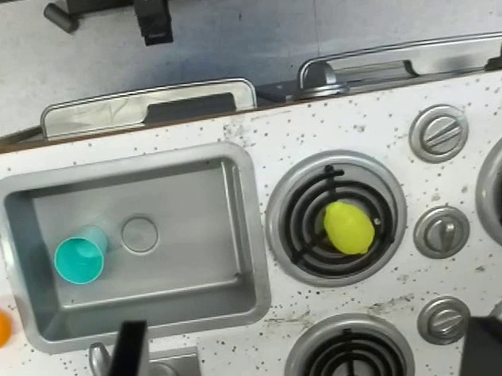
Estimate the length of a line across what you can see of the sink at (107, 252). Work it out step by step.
Real size ≈ 25.3 cm
Endpoints: (6, 269), (261, 228)
Size in the image = √((261 − 6)² + (269 − 228)²) = 258 px
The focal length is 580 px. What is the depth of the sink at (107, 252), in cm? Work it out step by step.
Depth = focal length × real size / size in the image = 580 × 25.3 / 258 = 56.9 cm
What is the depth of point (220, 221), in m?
0.624
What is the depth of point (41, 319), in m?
0.599
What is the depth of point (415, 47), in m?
0.633
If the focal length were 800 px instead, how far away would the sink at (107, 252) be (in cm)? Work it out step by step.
Depth = focal length × real size / size in the image = 800 × 25.3 / 258 = 78.4 cm
